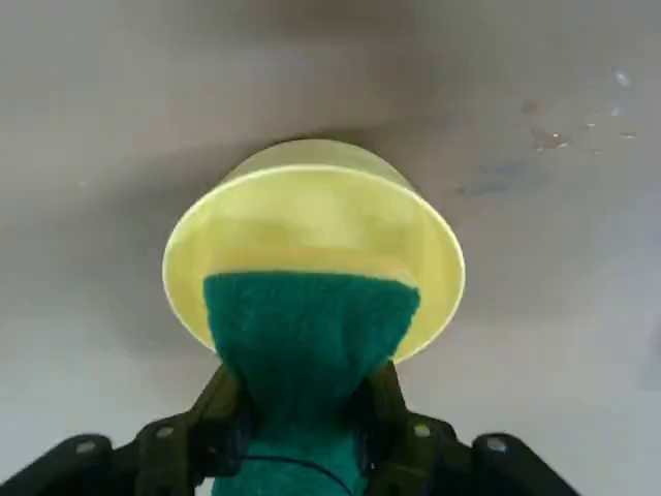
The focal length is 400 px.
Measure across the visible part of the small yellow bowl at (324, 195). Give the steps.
Real span: about 10.6 cm
Opposite edges: (169, 238), (462, 256)
Span in pixels = sqrt((462 - 169)^2 + (256 - 238)^2) = 294 px
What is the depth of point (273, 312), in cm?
11.7
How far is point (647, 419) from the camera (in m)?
0.33
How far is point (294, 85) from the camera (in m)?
0.15
